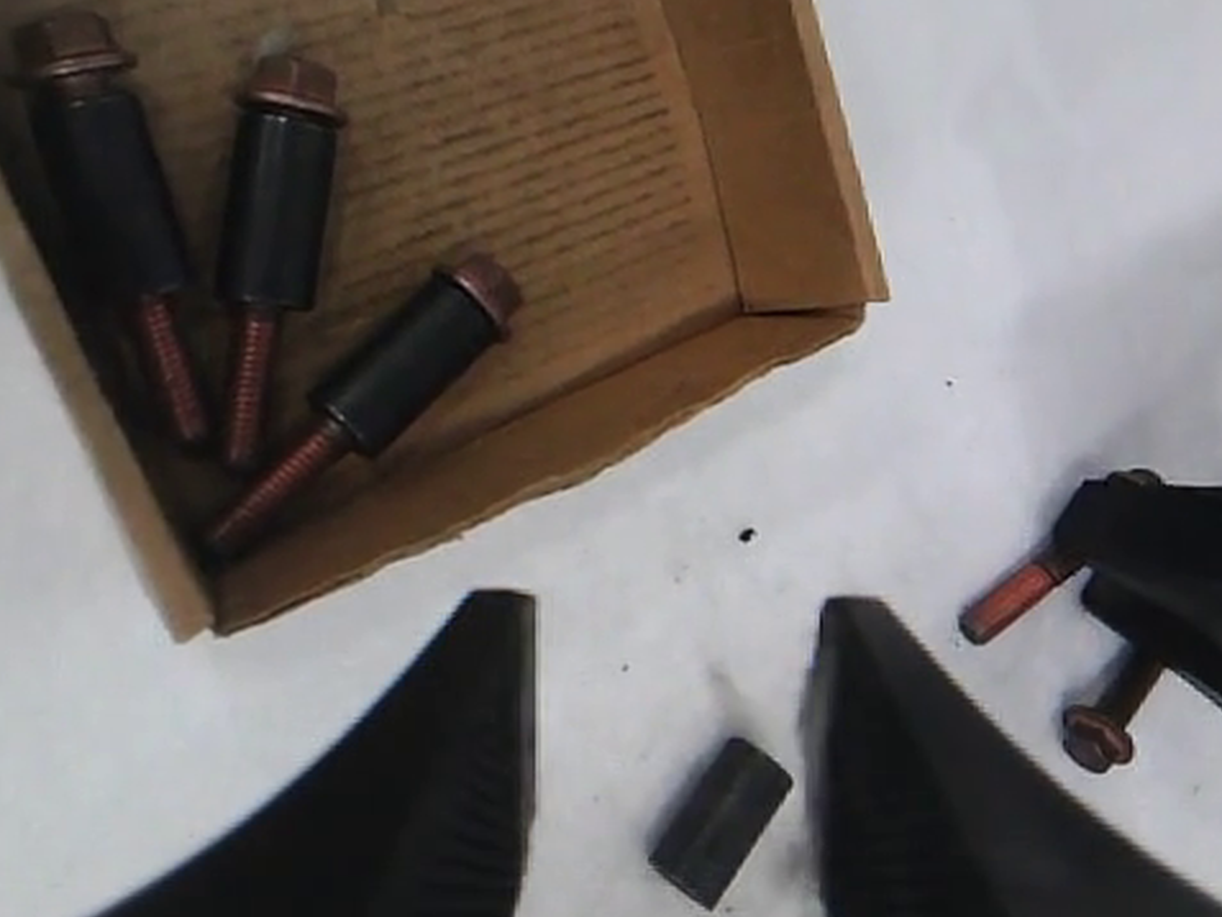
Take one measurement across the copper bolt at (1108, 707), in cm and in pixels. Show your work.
Real size ≈ 3.7 cm
Opposite edges: (1086, 770), (1127, 654)
Size in the image = √((1127 - 1086)² + (770 - 654)²) = 123 px
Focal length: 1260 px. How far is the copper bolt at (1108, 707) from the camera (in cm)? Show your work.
Depth = focal length · real size / size in the image = 1260 · 3.7 / 123 = 37.9 cm
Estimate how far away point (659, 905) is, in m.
0.30
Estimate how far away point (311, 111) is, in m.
0.23
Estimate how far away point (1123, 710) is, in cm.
36.4
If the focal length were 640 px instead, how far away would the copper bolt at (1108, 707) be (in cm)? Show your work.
Depth = focal length · real size / size in the image = 640 · 3.7 / 123 = 19.3 cm
